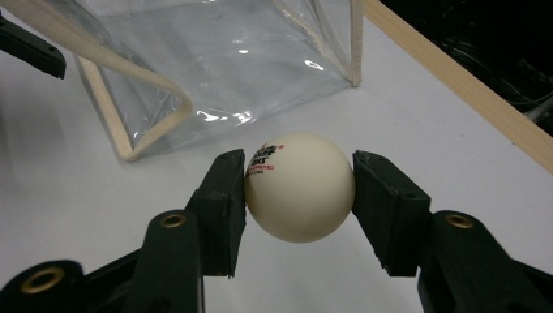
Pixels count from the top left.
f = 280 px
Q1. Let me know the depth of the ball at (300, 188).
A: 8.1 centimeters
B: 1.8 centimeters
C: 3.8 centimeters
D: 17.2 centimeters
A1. A

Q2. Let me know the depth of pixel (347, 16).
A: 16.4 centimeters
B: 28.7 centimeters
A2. B

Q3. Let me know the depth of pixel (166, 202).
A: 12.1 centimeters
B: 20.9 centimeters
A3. B

